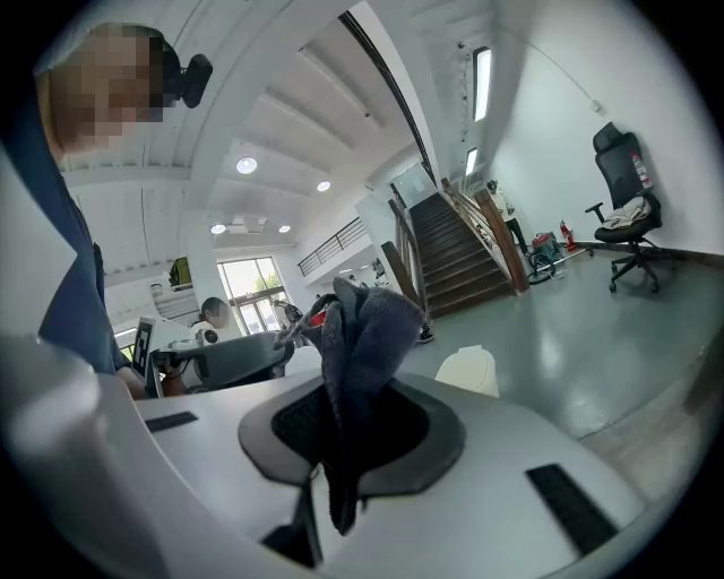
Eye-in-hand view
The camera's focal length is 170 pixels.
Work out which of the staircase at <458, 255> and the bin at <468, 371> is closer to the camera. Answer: bin
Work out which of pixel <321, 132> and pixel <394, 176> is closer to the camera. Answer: pixel <321, 132>
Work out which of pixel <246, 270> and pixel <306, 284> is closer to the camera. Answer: pixel <246, 270>
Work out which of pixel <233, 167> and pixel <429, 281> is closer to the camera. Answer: pixel <429, 281>
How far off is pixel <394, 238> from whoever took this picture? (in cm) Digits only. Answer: 315
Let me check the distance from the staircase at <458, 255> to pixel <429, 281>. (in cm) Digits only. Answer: 72
